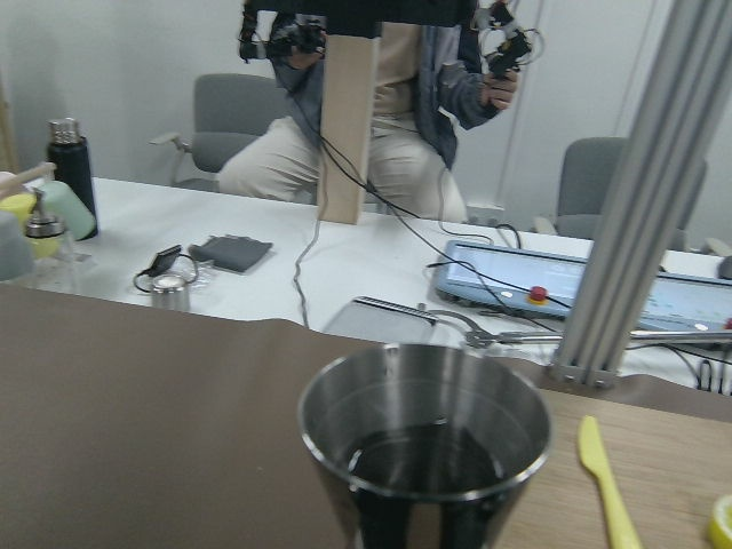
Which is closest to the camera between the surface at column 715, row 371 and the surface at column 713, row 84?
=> The surface at column 713, row 84
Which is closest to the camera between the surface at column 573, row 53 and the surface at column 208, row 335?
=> The surface at column 208, row 335
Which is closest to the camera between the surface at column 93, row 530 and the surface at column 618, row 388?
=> The surface at column 93, row 530
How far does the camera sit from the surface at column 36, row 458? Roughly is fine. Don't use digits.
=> Forty-five centimetres
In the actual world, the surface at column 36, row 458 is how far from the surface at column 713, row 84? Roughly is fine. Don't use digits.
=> Sixty-five centimetres
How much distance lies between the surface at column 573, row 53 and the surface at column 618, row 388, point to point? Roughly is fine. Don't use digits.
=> Two hundred five centimetres
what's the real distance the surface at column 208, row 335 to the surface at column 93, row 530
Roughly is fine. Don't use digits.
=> Twenty-six centimetres
